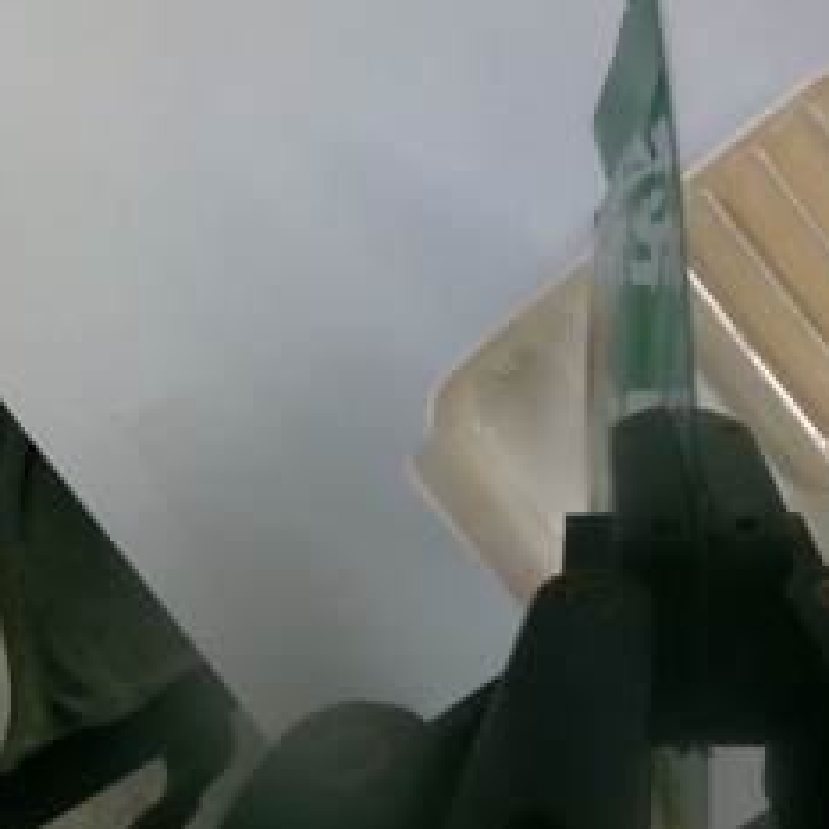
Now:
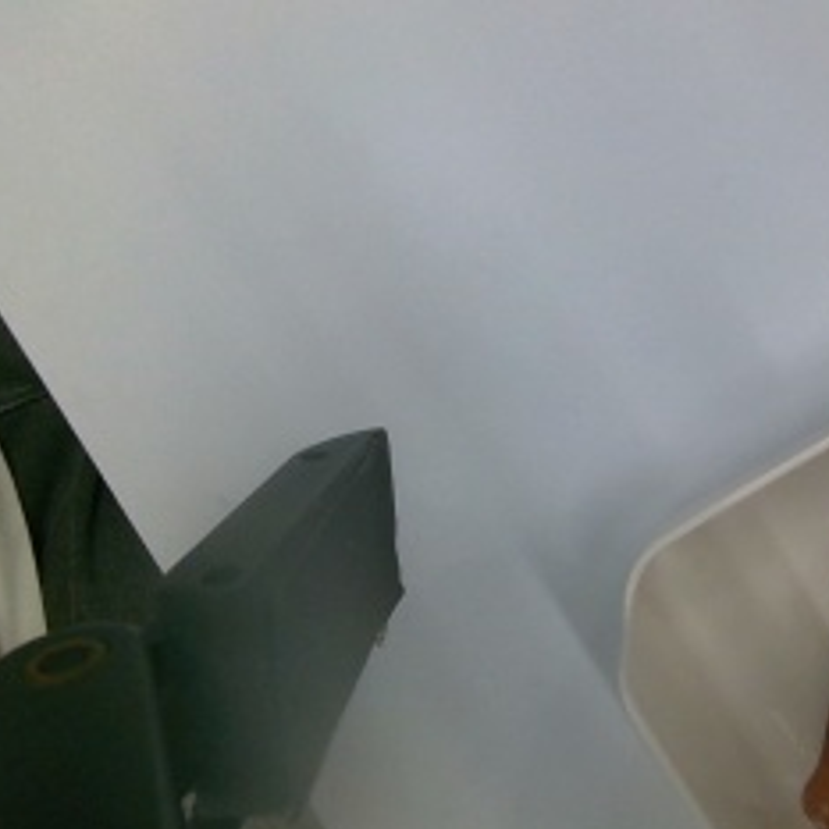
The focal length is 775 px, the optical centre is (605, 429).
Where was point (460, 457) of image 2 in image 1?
[301, 349]
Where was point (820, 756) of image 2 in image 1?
hidden
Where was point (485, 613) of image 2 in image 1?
[341, 480]
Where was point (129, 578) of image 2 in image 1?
[59, 535]
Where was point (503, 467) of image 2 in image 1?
[337, 353]
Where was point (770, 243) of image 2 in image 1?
[525, 139]
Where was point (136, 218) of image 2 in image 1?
[10, 190]
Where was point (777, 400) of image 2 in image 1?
[552, 265]
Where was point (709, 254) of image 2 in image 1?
[478, 154]
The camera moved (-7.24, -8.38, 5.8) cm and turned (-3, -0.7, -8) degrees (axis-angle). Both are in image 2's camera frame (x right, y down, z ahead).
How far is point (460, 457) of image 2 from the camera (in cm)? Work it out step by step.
Same point in image 1: (301, 349)
Lens distortion: small
With the camera's turn undone = (301, 349) rotated by (3, 0.7, 8) degrees = (326, 267)
Disparity in y = 267 - 457 = -190 px
Pixels from centre = 267 - 429 = -162 px
Depth = (focal length * move down - pixels from centre * move ahead) / disparity = (775 * (-8.38) - (-162) * 5.8) / (-190) = (-6494.5 - (-939.6)) / (-190) = -5554.9 / (-190) = 29.2 cm
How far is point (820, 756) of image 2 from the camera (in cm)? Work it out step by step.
Same point in image 1: hidden, so can't triangulate
Estimated depth: about 30.2 cm
